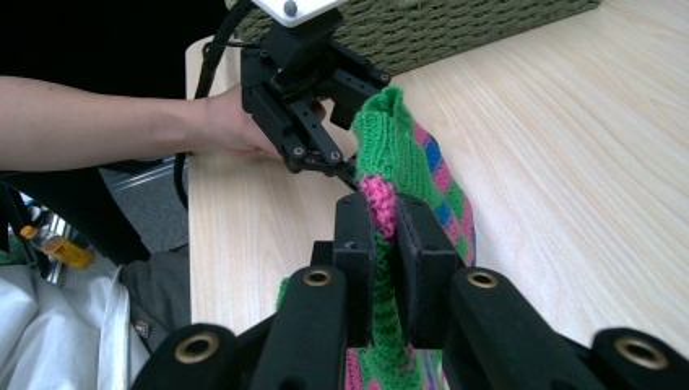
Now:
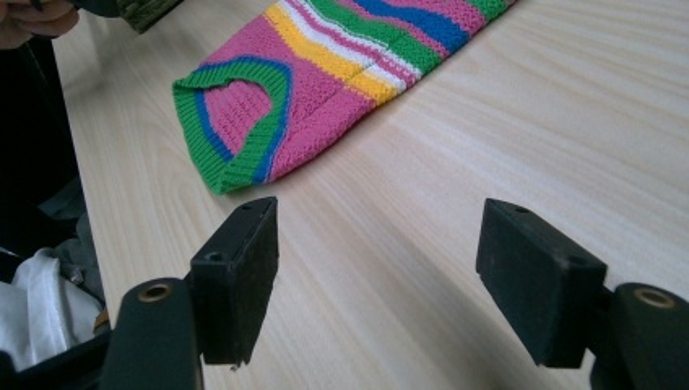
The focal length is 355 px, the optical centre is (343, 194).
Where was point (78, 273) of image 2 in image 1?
[145, 327]
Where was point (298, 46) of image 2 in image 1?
hidden
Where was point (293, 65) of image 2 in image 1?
hidden
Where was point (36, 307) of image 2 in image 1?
[105, 361]
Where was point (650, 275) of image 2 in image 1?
out of view
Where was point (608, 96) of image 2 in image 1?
out of view
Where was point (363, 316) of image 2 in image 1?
out of view
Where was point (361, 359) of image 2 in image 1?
out of view
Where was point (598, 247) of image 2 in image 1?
out of view
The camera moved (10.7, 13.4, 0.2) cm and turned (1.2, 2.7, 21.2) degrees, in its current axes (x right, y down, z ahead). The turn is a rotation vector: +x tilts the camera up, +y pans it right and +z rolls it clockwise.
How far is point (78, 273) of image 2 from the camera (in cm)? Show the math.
In image 1: (145, 327)
Lens distortion: small
With the camera's turn undone = (145, 327) rotated by (-1.2, -2.7, -21.2) degrees = (187, 407)
Shift in y = 407 - 273 = 134 px
Pixels from centre = 407 - 194 = 213 px
Depth = (focal length * move down - pixels from centre * move ahead) / shift = (355 * 13.4 - 213 * 0.2) / 134 = (4757 - 42.6) / 134 = 4714.4 / 134 = 35.2 cm
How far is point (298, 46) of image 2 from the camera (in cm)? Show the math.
In image 1: hidden, so can't triangulate
Depth ~ 25.0 cm
